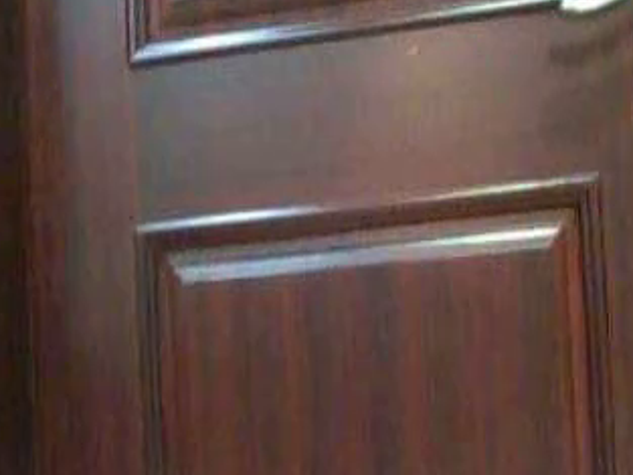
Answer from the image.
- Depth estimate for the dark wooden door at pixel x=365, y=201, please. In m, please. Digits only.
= 0.630
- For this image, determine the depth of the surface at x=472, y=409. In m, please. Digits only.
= 0.605
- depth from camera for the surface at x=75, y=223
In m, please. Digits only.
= 0.668
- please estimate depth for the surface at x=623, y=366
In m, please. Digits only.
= 0.586
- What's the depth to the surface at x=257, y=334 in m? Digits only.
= 0.639
